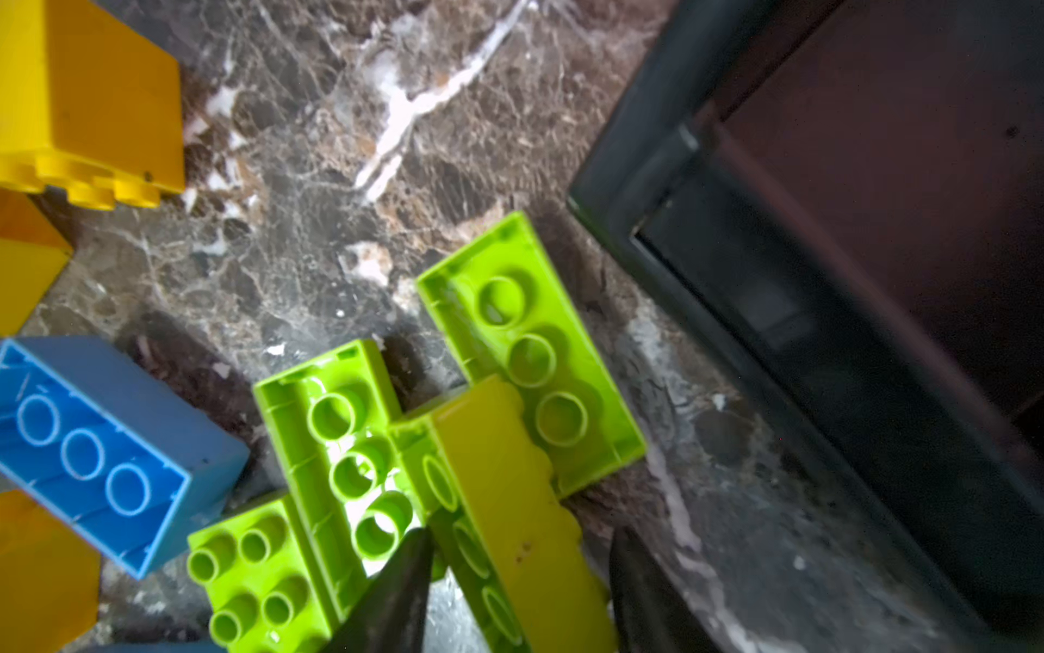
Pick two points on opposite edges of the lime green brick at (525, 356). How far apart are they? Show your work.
Real size ≈ 6.1 cm
Opposite edges: (467, 245), (592, 482)
Size in pixels = √((592 - 467)² + (482 - 245)²) = 268 px
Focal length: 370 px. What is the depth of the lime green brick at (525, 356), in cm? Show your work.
Depth = focal length × real size / size in pixels = 370 × 6.1 / 268 = 8.4 cm
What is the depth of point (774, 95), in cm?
9.1
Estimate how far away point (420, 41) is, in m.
0.105
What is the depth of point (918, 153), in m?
0.088
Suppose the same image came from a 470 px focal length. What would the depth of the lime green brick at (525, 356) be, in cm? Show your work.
Depth = focal length × real size / size in pixels = 470 × 6.1 / 268 = 10.7 cm
